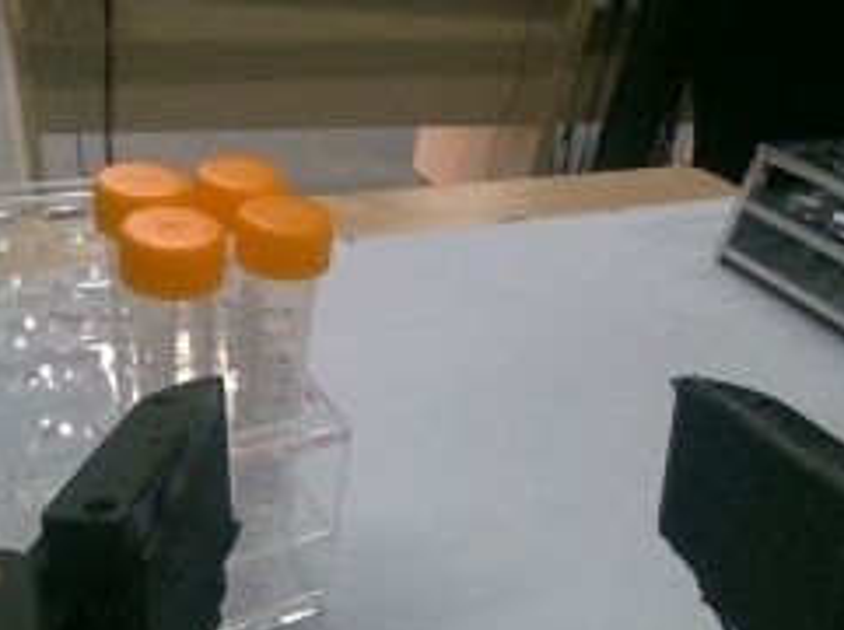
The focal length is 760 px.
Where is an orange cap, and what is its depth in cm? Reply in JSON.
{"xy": [173, 239], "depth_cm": 14.7}
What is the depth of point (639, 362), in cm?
36.5
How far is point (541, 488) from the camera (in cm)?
28.7
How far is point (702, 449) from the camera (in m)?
0.10
